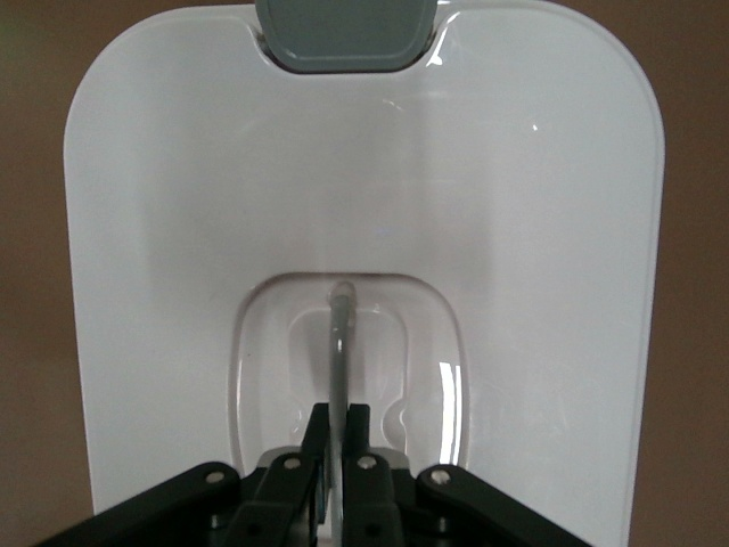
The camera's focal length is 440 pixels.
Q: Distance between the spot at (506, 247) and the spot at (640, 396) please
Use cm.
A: 27.7
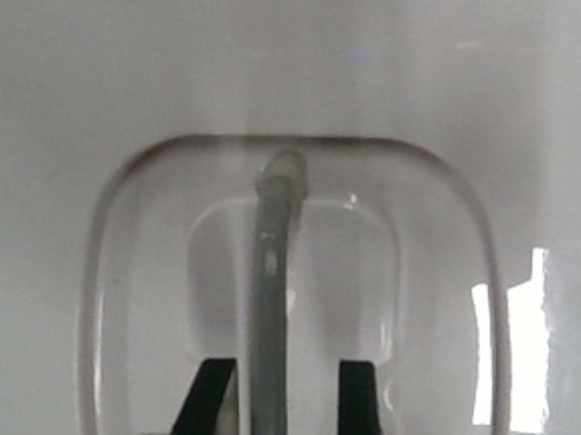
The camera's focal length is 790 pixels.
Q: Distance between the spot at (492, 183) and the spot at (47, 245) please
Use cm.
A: 10.2
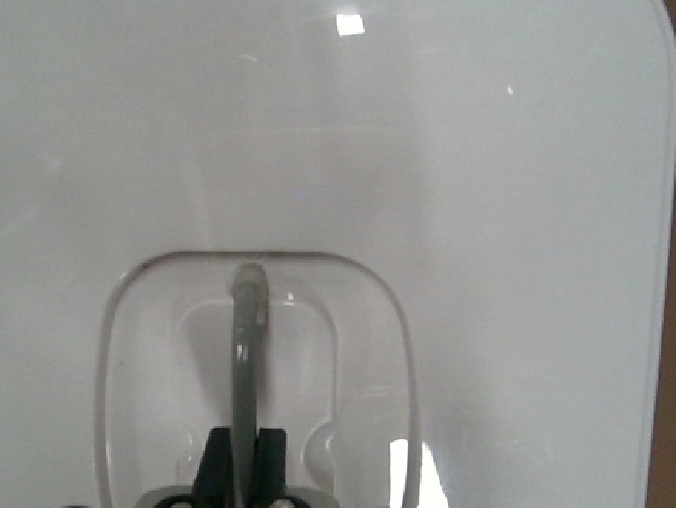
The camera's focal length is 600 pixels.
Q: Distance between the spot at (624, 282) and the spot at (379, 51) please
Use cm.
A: 8.9
